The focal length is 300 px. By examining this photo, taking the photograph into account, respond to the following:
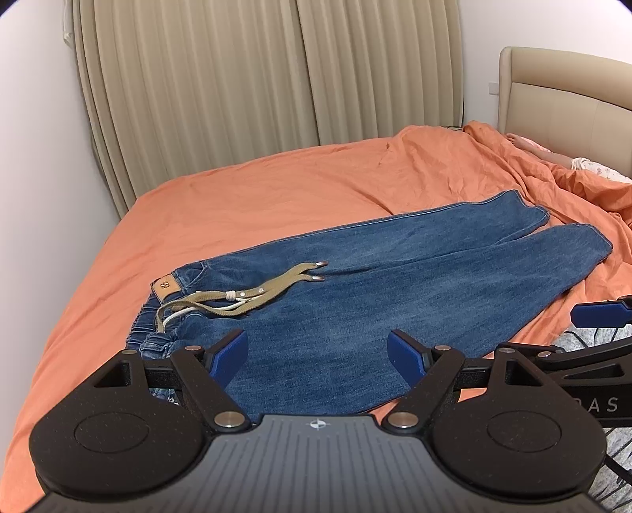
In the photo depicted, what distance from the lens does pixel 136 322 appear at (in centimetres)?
43.8

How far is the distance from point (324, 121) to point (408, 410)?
1.78 meters

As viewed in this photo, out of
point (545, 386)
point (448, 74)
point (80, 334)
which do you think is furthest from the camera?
point (448, 74)

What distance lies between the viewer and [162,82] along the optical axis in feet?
4.05

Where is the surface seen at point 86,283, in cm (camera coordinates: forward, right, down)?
(53.8, -54.3, 4.6)

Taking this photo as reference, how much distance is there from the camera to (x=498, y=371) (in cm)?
7.6

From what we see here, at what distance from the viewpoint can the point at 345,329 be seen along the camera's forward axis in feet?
1.33

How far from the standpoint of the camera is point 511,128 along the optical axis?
1333 millimetres

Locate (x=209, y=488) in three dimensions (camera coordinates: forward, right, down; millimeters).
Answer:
(39, -20, 40)

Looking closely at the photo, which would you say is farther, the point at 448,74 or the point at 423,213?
the point at 448,74

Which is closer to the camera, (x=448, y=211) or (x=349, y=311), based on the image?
(x=349, y=311)

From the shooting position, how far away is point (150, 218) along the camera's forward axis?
80.0 cm

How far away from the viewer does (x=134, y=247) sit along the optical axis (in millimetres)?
658

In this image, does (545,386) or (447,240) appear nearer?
(545,386)

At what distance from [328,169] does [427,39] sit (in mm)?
1415

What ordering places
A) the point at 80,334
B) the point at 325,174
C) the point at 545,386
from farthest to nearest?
the point at 325,174 > the point at 80,334 > the point at 545,386

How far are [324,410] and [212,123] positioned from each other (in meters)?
1.58

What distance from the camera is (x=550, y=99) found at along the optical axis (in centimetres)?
99.7

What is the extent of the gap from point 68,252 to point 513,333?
5.156ft

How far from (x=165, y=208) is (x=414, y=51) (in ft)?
5.65

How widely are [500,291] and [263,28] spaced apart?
1.67 meters

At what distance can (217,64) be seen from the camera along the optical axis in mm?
1279

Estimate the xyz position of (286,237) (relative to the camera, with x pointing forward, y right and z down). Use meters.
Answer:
(0.599, -0.066, -0.053)
